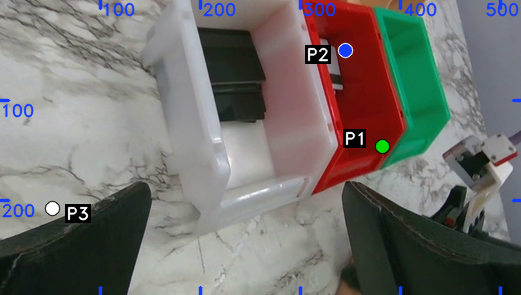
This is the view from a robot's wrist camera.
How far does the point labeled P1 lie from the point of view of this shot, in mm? Maybe 380 mm.
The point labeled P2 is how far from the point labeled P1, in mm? I'd say 122 mm.
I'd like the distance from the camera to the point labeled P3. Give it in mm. 216 mm from the camera.
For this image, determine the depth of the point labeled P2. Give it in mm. Roughly 393 mm from the viewpoint.
